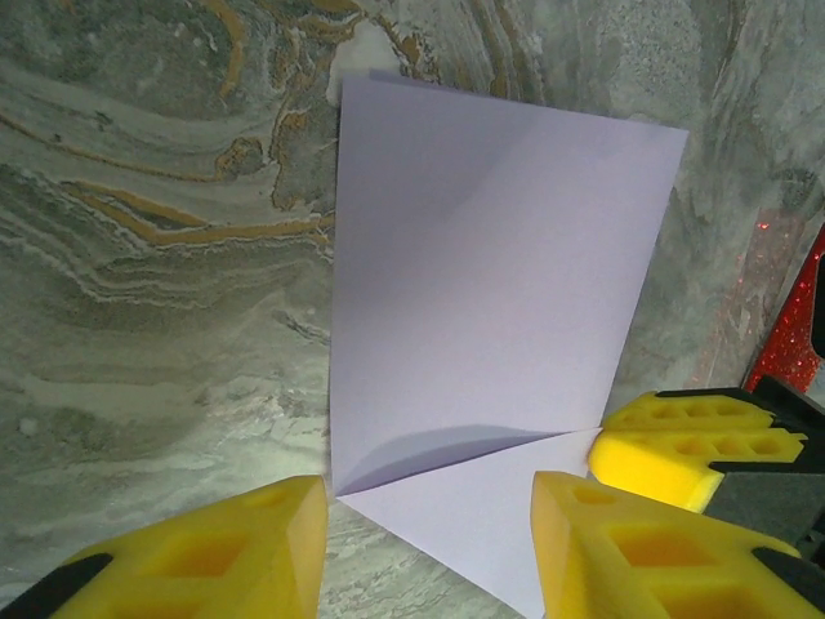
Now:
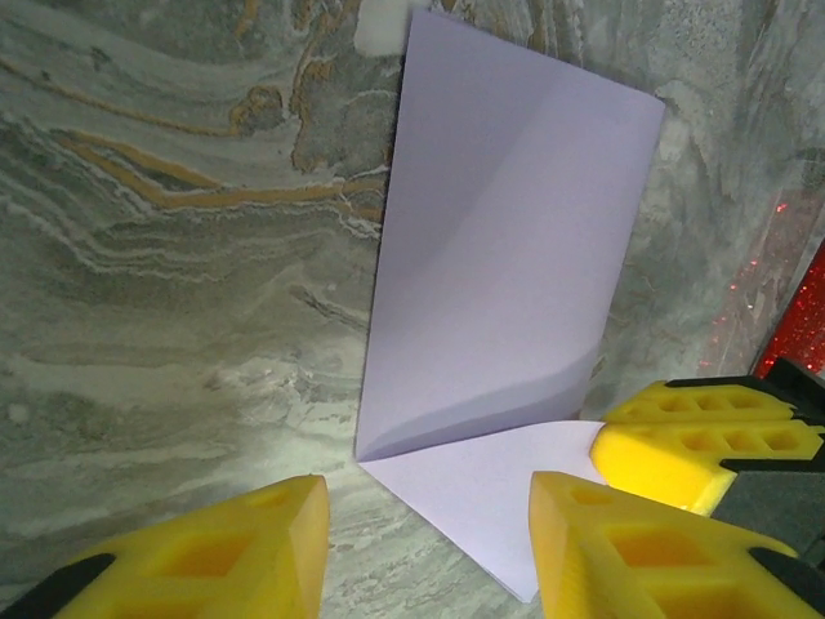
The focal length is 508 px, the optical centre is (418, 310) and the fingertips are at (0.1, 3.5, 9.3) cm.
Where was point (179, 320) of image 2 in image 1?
[172, 342]
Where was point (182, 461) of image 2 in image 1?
[174, 470]
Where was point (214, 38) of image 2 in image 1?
[201, 98]
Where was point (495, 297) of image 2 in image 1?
[470, 319]
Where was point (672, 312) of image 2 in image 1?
[651, 330]
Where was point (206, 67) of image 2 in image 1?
[195, 123]
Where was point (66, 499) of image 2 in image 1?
[69, 505]
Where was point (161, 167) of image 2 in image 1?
[155, 209]
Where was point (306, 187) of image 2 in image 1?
[285, 223]
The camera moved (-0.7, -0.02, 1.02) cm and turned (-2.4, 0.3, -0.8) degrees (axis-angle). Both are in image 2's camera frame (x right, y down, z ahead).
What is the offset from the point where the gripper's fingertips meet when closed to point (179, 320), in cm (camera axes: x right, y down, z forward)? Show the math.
Match in image 1: (172, 342)
Lens distortion: small, but the parallax is too slight for a reliable depth
Estimated depth ≈ 8.3 cm
Right of the camera = (x - centre x) × depth / focal length = (179 - 418) × 8.3 / 508 = -3.9 cm
Down from the camera = (y - centre y) × depth / focal length = (320 - 310) × 8.3 / 508 = 0.2 cm
Offset = (right, down, depth) - fingertips = (-3.9, 0.2, 8.3) - (0.1, 3.5, 9.3) = (-4.0, -3.3, -1.0) cm
Between the fingers? no
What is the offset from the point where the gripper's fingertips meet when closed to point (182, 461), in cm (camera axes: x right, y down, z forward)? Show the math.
Match in image 1: (174, 470)
Lens distortion: small
Without the rotation = (174, 470) rotated by (2.4, -0.3, 0.8) degrees = (172, 444)
Disparity in y = 444 - 461 = -17 px
Pixels from centre = 444 - 310 = 134 px
Depth = (focal length × move down - pixels from centre × move ahead) / disparity = (508 × (-0.02) - 134 × 1.02) / (-17) = (-10.16 - 136.68) / (-17) = -146.84 / (-17) = 8.6 cm
Right of the camera = (x - centre x) × depth / focal length = (182 - 418) × 8.6 / 508 = -4.0 cm
Down from the camera = (y - centre y) × depth / focal length = (461 - 310) × 8.6 / 508 = 2.6 cm
Offset = (right, down, depth) - fingertips = (-4.0, 2.6, 8.6) - (0.1, 3.5, 9.3) = (-4.1, -0.9, -0.7) cm
Between the fingers? maybe
